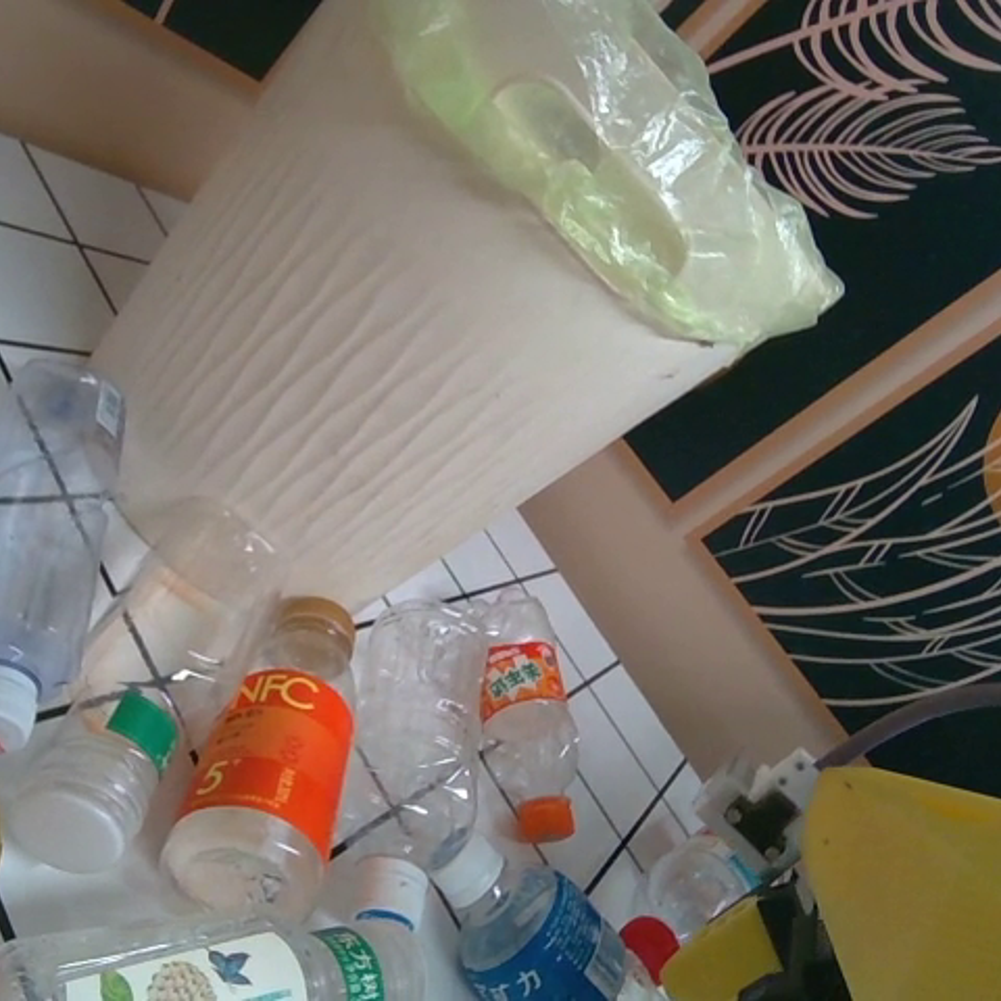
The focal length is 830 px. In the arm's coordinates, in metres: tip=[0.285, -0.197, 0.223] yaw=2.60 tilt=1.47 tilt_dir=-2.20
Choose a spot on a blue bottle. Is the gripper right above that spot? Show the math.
Blue bottle: pixel (539, 943)
Where the gripper would land: below the picture
Gap right in the picture: about 0.237 m
Gap up in the picture: about 0.132 m
Picture right, in the arm's axes = (cos(yaw), sin(yaw)) = (cos(2.60), sin(2.60)) = (-0.857, 0.516)
Picture up, in the arm's axes = (-sin(yaw), cos(yaw)) = (-0.516, -0.857)
Move = gap right * picture right + gap up * picture up = 0.237 * (-0.857, 0.516) + 0.132 * (-0.516, -0.857) = (-0.271, 0.009) m
Target = tip + move = (0.285, -0.197) + (-0.271, 0.009) = (0.014, -0.188) m
Length of the move = sqrt((-0.271)^2 + 0.009^2) = 0.271 m
Lined up (within 0.02 m)? 0.271 >= 0.02, so no
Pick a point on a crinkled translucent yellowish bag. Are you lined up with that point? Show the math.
Crinkled translucent yellowish bag: pixel (580, 99)
Where the gripper would land: below the picture
Gap right in the picture: about 0.014 m
Gap up in the picture: about 0.225 m
Picture right, in the arm's axes = (cos(yaw), sin(yaw)) = (cos(2.60), sin(2.60)) = (-0.857, 0.516)
Picture up, in the arm's axes = (-sin(yaw), cos(yaw)) = (-0.516, -0.857)
Move = gap right * picture right + gap up * picture up = 0.014 * (-0.857, 0.516) + 0.225 * (-0.516, -0.857) = (-0.128, -0.186) m
Target = tip + move = (0.285, -0.197) + (-0.128, -0.186) = (0.157, -0.383) m
Length of the move = sqrt((-0.128)^2 + (-0.186)^2) = 0.226 m
Lined up (within 0.02 m)? 0.226 >= 0.02, so no
